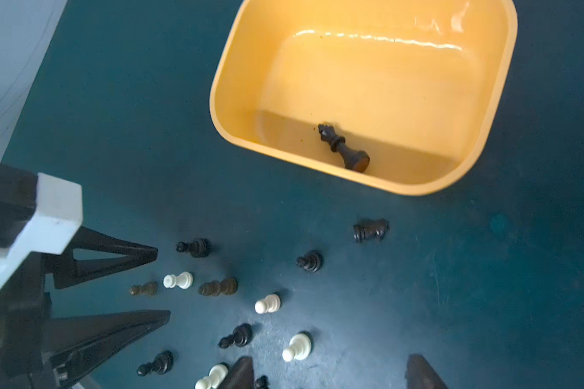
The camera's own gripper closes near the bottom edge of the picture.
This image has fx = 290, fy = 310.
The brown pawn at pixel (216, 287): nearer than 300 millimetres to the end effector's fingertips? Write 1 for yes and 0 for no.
1
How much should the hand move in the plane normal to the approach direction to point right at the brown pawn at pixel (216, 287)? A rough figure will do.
To center the brown pawn at pixel (216, 287) on the tool axis, the gripper moves 0.11 metres to the left and 0.11 metres down.
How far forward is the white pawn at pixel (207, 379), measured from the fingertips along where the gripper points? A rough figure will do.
0.12 metres from the fingertips.
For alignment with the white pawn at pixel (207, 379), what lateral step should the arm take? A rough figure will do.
0.11 metres to the left to line up with the white pawn at pixel (207, 379).
